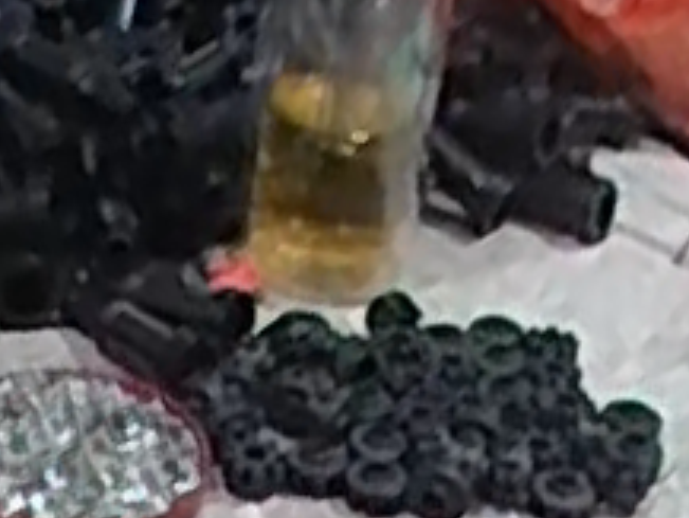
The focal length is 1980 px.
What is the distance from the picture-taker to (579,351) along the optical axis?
26.15 inches

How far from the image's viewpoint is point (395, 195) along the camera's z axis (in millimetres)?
694

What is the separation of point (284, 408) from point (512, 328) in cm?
10.4

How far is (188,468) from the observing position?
578 millimetres

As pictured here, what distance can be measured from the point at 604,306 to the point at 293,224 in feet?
0.372

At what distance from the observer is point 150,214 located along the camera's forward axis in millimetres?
670

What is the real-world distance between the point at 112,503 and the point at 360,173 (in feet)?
0.594

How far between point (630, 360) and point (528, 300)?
1.84 inches

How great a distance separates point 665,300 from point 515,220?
2.68 inches

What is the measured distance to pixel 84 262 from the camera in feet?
2.172

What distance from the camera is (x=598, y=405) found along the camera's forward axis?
2.076ft

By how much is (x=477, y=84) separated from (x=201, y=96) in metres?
0.119

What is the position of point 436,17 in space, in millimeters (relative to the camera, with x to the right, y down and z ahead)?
(30, -80, 663)

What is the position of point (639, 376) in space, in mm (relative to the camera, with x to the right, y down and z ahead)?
(98, 39, 665)

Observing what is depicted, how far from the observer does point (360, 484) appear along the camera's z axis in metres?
0.584

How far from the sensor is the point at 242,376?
0.608 m

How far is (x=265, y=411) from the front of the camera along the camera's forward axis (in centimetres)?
59.6

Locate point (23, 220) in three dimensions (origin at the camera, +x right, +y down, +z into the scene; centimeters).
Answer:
(-10.6, -1.3, 64.8)
